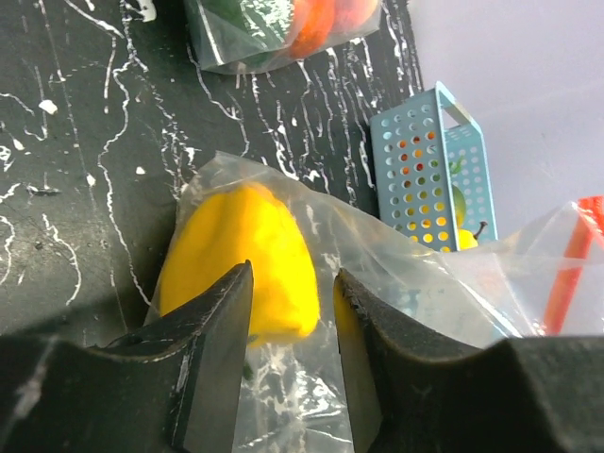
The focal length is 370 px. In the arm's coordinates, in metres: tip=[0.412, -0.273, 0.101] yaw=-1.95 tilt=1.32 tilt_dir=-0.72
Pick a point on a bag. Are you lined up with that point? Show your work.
Bag: at (242, 37)
Going straight down, the gripper lands at: (168, 289)
Offset right in the picture: about -0.002 m
Offset up in the picture: about 0.135 m
Picture right, in the arm's axes = (cos(yaw), sin(yaw)) = (cos(-1.95), sin(-1.95)) = (-0.370, -0.929)
Picture up, in the arm's axes = (-sin(yaw), cos(yaw)) = (0.929, -0.370)
Move = offset right * picture right + offset up * picture up = -0.002 * (-0.370, -0.929) + 0.135 * (0.929, -0.370) = (0.126, -0.048) m
New position = tip + move = (0.412, -0.273) + (0.126, -0.048) = (0.538, -0.321) m
Distance to move = sqrt(0.126^2 + (-0.048)^2) = 0.135 m
Lined up (within 0.02 m)? 0.135 >= 0.02, so no
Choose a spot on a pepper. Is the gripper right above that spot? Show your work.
Pepper: at (240, 226)
Going straight down, the gripper lands at: (168, 289)
Offset right in the picture: about -0.002 m
Offset up in the picture: about 0.025 m
Picture right, in the arm's axes = (cos(yaw), sin(yaw)) = (cos(-1.95), sin(-1.95)) = (-0.370, -0.929)
Picture up, in the arm's axes = (-sin(yaw), cos(yaw)) = (0.929, -0.370)
Move = offset right * picture right + offset up * picture up = -0.002 * (-0.370, -0.929) + 0.025 * (0.929, -0.370) = (0.024, -0.007) m
New position = tip + move = (0.412, -0.273) + (0.024, -0.007) = (0.436, -0.280) m
Distance to move = sqrt(0.024^2 + (-0.007)^2) = 0.025 m
Lined up (within 0.02 m)? 0.025 >= 0.02, so no
